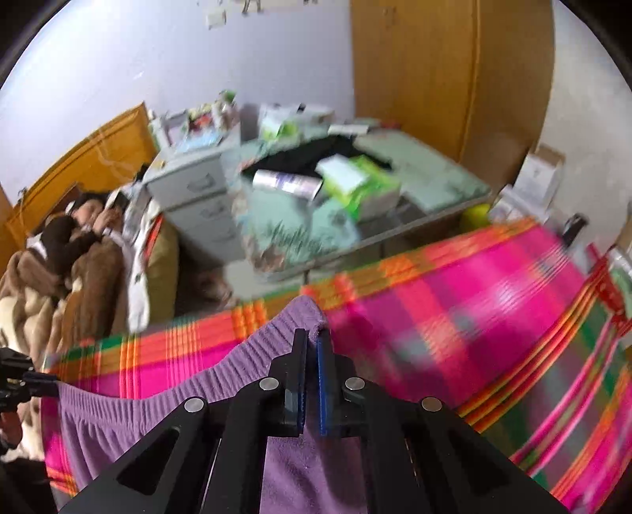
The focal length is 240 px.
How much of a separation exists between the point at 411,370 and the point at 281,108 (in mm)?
1218

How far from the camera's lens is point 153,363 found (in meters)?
0.170

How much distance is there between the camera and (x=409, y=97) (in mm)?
684

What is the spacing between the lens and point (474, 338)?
16.2 cm

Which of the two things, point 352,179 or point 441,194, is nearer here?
point 352,179

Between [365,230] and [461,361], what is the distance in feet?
0.975

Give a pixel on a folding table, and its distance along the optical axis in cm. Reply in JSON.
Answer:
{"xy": [435, 190], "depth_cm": 47.8}

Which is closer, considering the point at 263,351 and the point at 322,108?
the point at 263,351

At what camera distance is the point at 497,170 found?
68.4 centimetres

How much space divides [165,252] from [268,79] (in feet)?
3.127

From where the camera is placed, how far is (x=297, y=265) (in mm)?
379

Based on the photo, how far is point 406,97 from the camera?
69.7 cm

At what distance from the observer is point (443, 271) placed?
20.5cm

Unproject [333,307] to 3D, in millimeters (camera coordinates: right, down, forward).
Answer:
(15, 29, 194)

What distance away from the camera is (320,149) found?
1.812ft

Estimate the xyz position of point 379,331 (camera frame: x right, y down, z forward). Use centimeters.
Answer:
(4.8, 4.5, 17.7)

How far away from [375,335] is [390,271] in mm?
64

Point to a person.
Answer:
(79, 237)

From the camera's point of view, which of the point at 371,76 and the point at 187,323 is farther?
the point at 371,76
